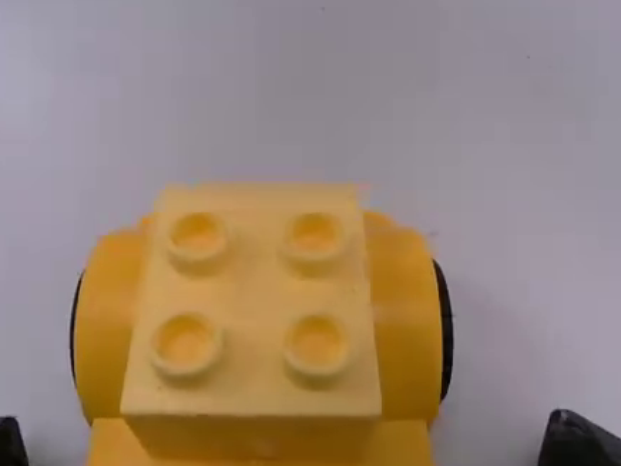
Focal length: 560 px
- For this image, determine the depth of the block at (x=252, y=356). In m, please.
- The depth is 0.071 metres.
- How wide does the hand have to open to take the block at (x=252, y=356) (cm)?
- Close to 3.1 centimetres.
